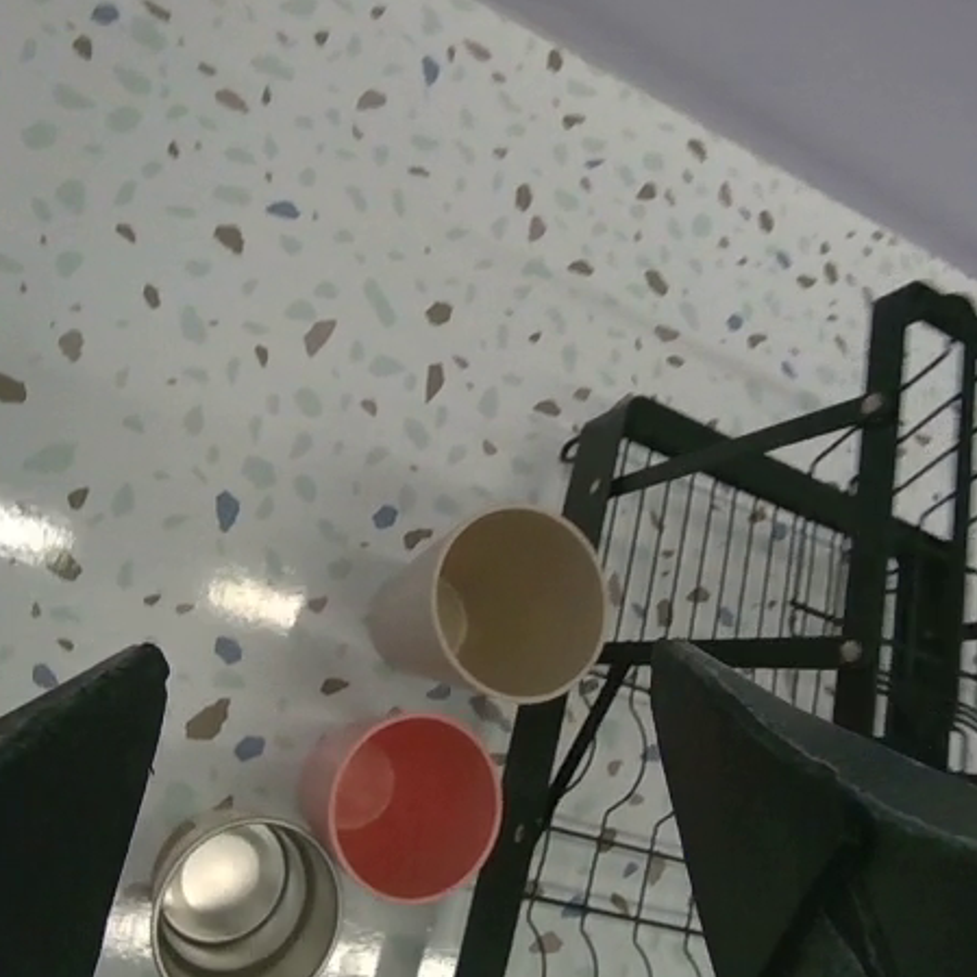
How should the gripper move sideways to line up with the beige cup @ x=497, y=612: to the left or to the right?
Right
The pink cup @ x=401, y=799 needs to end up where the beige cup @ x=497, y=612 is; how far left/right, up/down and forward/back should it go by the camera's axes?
2.0 in to the right, 3.7 in up, 0.9 in forward
